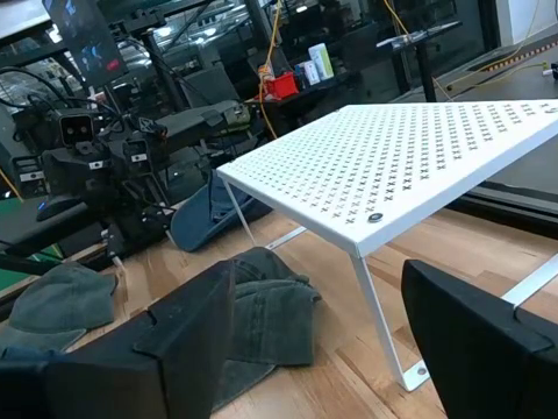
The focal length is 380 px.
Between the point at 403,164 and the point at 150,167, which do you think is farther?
the point at 150,167

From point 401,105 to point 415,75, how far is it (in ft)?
15.294

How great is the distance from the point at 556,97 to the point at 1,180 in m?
4.778

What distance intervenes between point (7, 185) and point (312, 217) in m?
4.131

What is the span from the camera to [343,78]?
98.53 inches

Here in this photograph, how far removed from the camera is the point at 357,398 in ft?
0.912

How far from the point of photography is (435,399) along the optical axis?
25.3 centimetres

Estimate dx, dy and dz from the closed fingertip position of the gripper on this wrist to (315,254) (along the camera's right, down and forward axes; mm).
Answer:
(34, 39, 374)

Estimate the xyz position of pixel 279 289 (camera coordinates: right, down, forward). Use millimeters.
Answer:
(1, 73, 345)

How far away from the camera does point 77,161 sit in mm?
513

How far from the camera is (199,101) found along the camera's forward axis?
3.537 meters

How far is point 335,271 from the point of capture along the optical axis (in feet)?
1.419

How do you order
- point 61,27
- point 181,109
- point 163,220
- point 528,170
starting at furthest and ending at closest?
1. point 528,170
2. point 181,109
3. point 61,27
4. point 163,220

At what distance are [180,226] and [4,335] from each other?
0.295 metres

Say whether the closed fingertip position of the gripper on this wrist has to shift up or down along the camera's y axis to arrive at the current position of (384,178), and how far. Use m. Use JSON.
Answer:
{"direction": "up", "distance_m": 0.041}

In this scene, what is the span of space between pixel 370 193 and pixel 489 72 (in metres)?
4.554

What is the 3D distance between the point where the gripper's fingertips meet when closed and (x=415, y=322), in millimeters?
28

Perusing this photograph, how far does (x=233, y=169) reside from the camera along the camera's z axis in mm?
446

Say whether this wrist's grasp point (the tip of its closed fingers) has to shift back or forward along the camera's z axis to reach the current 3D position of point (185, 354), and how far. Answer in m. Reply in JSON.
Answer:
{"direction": "back", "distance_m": 0.041}

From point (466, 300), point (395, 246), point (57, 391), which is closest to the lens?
point (57, 391)

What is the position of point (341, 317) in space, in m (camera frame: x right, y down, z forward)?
(0.060, 0.104, 0.361)

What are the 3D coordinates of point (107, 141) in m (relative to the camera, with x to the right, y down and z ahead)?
(-0.271, -0.108, 0.600)

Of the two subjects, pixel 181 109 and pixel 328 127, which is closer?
pixel 328 127

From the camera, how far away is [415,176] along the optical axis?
0.257 m

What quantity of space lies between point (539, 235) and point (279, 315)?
10.47 inches

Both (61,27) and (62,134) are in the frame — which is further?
(61,27)

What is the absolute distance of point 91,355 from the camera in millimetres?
57
